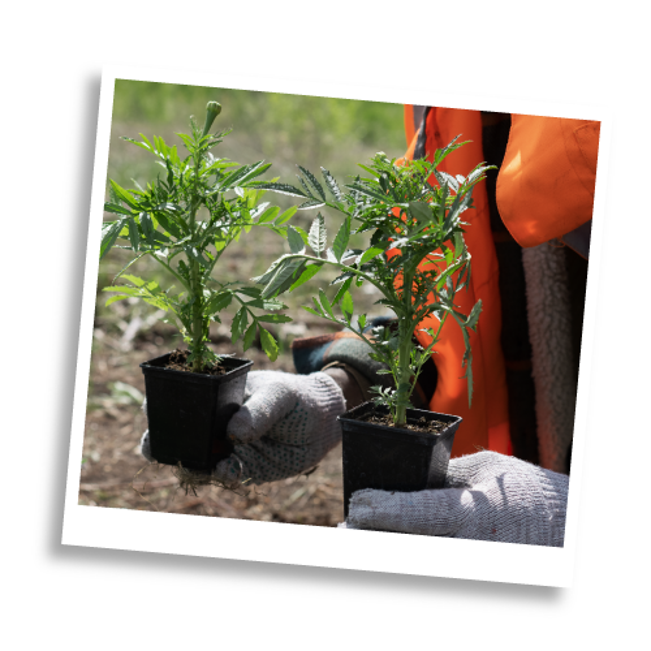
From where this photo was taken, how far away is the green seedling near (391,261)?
~77.5 cm
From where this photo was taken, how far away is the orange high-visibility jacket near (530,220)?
~83.8 cm
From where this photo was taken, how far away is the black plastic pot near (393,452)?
~79.7 cm
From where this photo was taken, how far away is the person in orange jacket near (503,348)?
~102.3 cm
